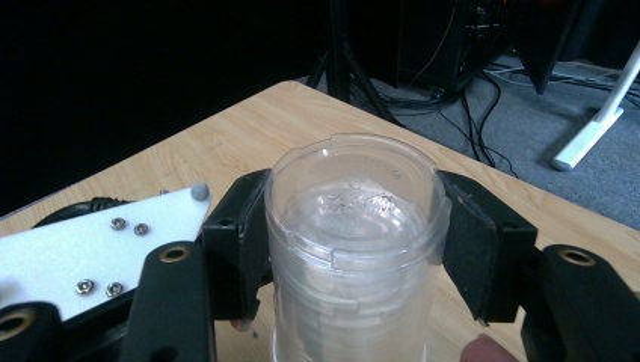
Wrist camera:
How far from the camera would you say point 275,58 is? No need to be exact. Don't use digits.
one hundred thirty-six centimetres
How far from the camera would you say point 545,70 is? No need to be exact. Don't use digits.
one hundred thirty centimetres
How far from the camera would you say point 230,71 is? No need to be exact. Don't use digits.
one hundred twenty-six centimetres
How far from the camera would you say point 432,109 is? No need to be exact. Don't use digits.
one hundred fifty-six centimetres
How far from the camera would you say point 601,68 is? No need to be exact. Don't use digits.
one hundred sixty-two centimetres
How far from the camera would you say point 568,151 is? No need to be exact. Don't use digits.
one hundred twenty centimetres
